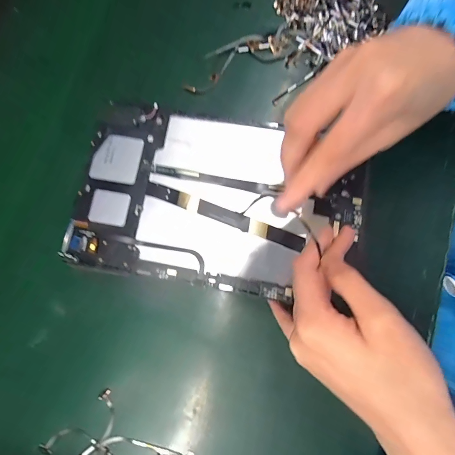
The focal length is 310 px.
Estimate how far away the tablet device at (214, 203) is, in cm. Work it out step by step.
Edges: (78, 189), (359, 238)
Physical size ≈ 24.3 cm
Apparent size = √((359 - 78)² + (238 - 189)²) = 285 px
Distance from the camera = focal length × physical size / apparent size = 310 × 24.3 / 285 = 26.4 cm
